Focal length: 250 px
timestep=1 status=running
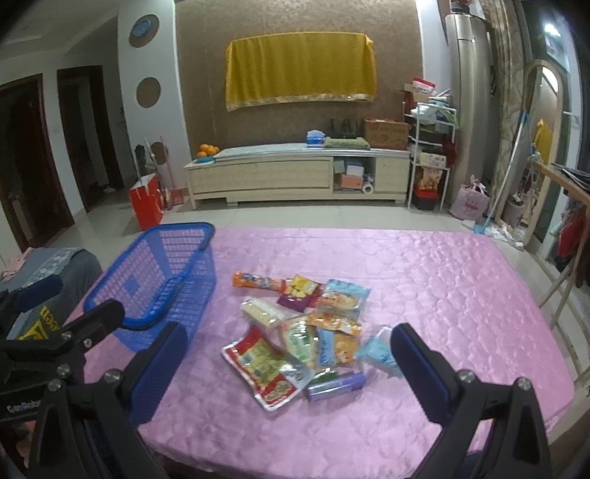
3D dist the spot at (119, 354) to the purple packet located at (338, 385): 0.377 metres
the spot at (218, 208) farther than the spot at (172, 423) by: 1.568 metres
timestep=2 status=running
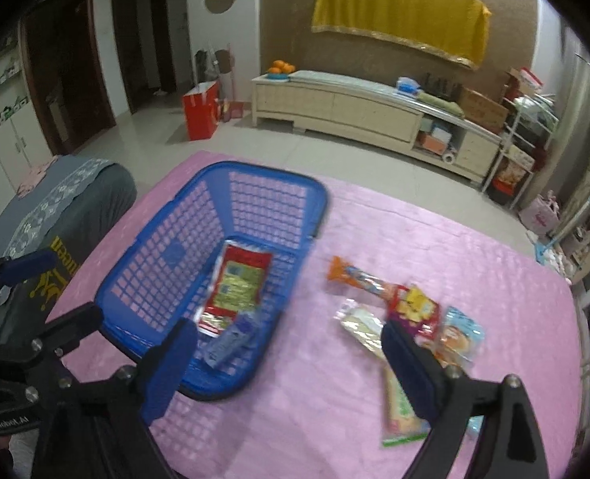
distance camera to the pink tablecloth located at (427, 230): 0.415 metres
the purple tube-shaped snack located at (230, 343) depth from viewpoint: 0.273 metres
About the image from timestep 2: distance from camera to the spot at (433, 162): 1.343 metres
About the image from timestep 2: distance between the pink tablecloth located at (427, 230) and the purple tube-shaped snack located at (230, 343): 0.390 metres
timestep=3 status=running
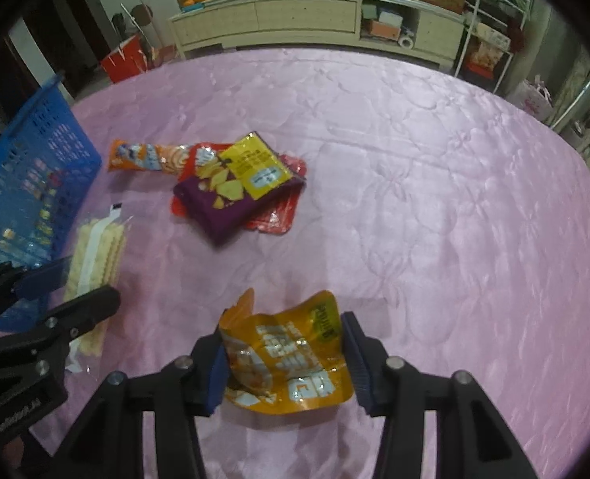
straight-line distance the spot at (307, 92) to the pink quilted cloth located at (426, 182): 0.141 metres
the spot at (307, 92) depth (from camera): 0.207 metres
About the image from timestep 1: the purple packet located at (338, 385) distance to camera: 0.267 metres
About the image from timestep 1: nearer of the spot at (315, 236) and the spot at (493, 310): the spot at (493, 310)
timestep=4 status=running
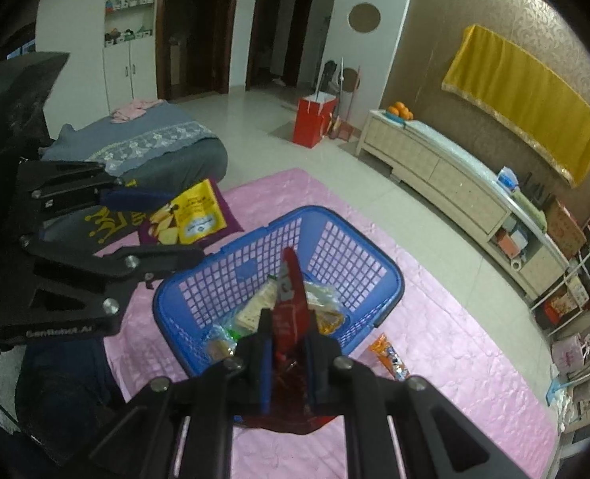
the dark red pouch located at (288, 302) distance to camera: 0.101 metres
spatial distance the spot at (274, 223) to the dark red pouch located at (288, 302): 0.201 metres
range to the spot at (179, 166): 0.621 metres
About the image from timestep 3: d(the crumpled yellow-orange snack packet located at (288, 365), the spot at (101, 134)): 0.354 metres
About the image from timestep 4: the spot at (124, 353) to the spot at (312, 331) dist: 0.308 metres
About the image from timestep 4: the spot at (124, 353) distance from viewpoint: 0.246 metres
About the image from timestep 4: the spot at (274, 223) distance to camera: 0.295 metres
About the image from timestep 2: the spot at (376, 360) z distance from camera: 0.264 metres
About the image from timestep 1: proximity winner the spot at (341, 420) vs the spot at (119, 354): the spot at (341, 420)
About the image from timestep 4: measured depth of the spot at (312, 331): 0.094 metres
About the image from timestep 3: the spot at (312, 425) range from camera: 0.101 metres
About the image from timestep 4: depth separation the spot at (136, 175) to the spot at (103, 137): 0.099 metres
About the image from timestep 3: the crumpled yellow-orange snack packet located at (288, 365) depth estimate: 0.085 metres
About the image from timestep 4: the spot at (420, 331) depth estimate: 0.348 metres
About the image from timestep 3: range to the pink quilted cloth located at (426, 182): 0.158 metres
